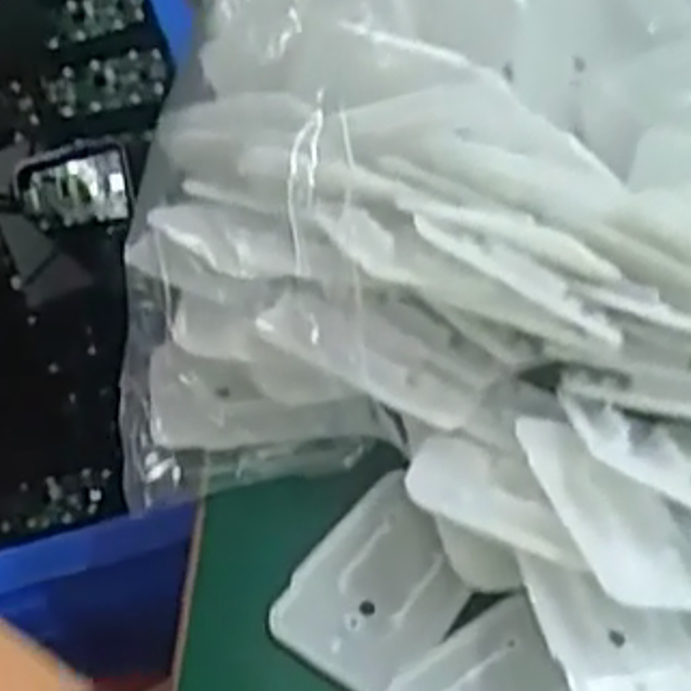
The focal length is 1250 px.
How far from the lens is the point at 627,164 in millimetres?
385

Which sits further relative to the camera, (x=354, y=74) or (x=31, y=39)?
(x=31, y=39)

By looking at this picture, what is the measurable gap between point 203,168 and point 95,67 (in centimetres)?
26.8

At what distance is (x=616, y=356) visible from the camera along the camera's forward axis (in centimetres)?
37.9

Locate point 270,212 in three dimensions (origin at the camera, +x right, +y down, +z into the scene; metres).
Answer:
(-0.024, -0.043, 0.405)

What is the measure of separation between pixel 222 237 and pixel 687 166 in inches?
5.62

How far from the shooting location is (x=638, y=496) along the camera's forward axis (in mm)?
339

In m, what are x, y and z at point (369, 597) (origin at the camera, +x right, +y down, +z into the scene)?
(0.007, 0.073, 0.360)

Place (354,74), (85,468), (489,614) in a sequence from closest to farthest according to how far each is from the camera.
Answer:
(489,614), (354,74), (85,468)

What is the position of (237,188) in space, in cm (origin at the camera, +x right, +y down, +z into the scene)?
(-3.5, -5.1, 41.3)

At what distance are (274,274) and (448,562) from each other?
0.103 m

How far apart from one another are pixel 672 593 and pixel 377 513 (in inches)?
3.57

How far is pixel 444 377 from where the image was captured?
0.382 m

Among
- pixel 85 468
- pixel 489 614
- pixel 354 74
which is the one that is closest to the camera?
pixel 489 614

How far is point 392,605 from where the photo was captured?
0.357 metres

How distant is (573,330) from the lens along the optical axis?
36.4 cm

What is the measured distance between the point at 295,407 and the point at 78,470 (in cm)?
24.2

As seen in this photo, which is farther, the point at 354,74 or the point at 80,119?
the point at 80,119

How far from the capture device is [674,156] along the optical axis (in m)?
0.376

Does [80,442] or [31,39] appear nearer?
[80,442]

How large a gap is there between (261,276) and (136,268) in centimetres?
4.7

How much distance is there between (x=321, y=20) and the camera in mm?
397

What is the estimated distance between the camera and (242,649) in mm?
355
